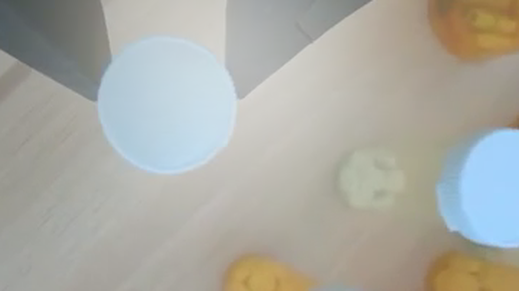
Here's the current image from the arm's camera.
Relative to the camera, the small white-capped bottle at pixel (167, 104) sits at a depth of 9.0 centimetres.
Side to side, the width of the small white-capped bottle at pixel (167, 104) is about 2.7 centimetres.
